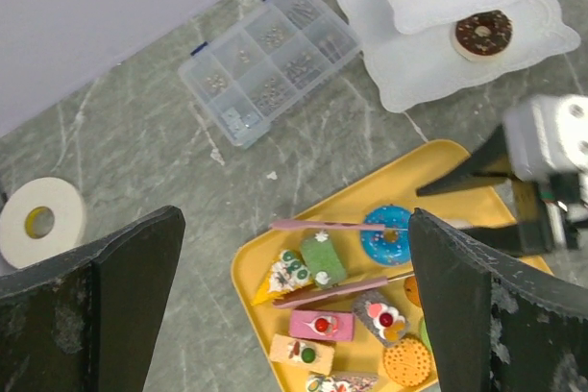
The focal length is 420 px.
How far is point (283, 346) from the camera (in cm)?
42.4
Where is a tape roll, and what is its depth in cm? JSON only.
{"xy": [46, 196], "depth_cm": 54.2}
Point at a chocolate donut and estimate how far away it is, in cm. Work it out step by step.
Position in the image: (482, 34)
Opposite edges: (455, 45), (511, 26)
Size in pixels = √((511 - 455)² + (45 - 26)²) = 59 px
Physical size ≈ 6.9 cm
Distance from the camera = focal length × physical size / size in pixels = 420 × 6.9 / 59 = 49.1 cm
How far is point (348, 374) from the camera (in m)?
0.42
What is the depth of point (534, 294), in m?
0.07
